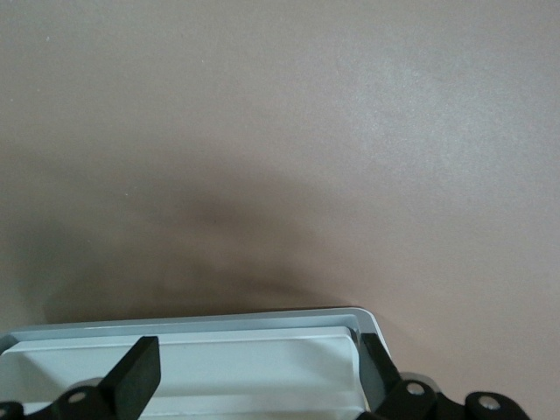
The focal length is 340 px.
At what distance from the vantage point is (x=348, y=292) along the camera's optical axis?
0.246m

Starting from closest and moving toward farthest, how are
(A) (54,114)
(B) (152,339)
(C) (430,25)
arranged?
(B) (152,339)
(C) (430,25)
(A) (54,114)

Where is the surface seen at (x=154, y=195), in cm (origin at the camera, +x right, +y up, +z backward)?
(-9.4, 1.3, -24.7)

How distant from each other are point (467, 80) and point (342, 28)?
0.280ft

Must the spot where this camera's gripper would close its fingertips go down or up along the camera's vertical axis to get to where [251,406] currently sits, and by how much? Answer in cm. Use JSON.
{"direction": "down", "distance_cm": 5.8}

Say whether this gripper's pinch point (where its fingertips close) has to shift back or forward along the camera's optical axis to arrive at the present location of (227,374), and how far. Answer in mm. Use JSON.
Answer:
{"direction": "forward", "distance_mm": 69}

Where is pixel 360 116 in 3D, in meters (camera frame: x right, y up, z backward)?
(0.051, 0.064, -0.222)

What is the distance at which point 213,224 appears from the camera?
247mm

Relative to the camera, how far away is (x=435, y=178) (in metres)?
0.225

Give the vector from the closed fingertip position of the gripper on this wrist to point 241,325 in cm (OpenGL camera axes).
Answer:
(-1.9, -1.5, -7.2)

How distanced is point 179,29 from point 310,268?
0.185 m

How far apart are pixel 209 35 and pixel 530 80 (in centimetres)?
20.5

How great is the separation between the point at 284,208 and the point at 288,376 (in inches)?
4.50

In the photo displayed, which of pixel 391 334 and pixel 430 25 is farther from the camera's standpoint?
pixel 391 334

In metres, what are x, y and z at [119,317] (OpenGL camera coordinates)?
(-0.131, -0.083, -0.270)

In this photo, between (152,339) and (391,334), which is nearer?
(152,339)

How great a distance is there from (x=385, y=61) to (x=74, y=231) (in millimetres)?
255

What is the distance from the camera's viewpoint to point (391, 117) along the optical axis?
0.220 m

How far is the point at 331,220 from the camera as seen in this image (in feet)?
0.780

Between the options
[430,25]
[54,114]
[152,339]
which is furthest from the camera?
[54,114]

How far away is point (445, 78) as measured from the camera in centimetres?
21.3

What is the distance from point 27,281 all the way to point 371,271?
0.273m

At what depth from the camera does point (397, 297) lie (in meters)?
0.243

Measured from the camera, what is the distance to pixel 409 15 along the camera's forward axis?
0.681 feet

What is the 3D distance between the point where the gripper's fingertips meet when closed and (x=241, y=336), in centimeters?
7.0

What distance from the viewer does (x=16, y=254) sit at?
0.269m

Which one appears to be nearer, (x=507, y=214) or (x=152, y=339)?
(x=152, y=339)
